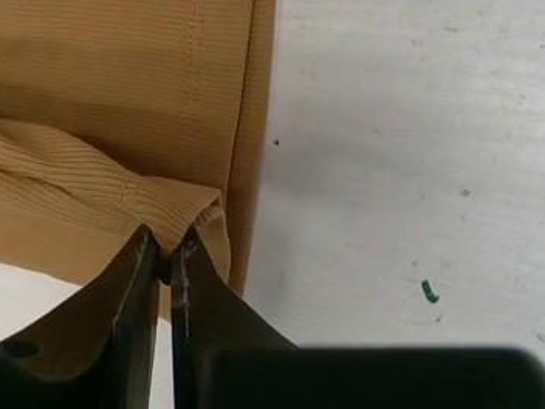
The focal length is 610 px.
Q: Please determine whether the spot at [166, 231] is closer to the camera than the spot at [20, 90].
A: yep
Q: Is the spot at [239, 285] or is the spot at [386, 107] the farther one from the camera?
A: the spot at [239, 285]
Q: Please report the distance between the lens and the spot at [95, 87]. Report lengths in centimetres.
A: about 18.2 cm
Q: So how far away from us is the spot at [208, 90] in this picture in centimetres?
A: about 17.5 cm
Q: What's the distance between the spot at [20, 90] and the spot at [166, 231] in centimetres?
A: about 8.6 cm
